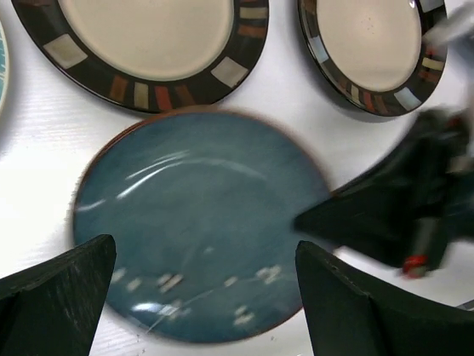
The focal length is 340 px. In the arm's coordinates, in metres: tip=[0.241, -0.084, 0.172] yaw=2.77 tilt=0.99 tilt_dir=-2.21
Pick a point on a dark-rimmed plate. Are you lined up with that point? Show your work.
Dark-rimmed plate: pixel (45, 23)
Spot straight below the gripper: (146, 236)
Gap right in the image ≈ -0.083 m
Gap up in the image ≈ 0.164 m
Image right, in the arm's axes = (cos(yaw), sin(yaw)) = (cos(2.77), sin(2.77)) = (-0.932, 0.363)
Image up, in the arm's axes = (-sin(yaw), cos(yaw)) = (-0.363, -0.932)
Move = gap right * image right + gap up * image up = -0.083 * (-0.932, 0.363) + 0.164 * (-0.363, -0.932) = (0.018, -0.183) m
Target = tip + move = (0.241, -0.084) + (0.018, -0.183) = (0.259, -0.267) m
Length of the move = sqrt(0.018^2 + (-0.183)^2) = 0.184 m
Lined up (within 0.02 m)? 0.184 >= 0.02, so no
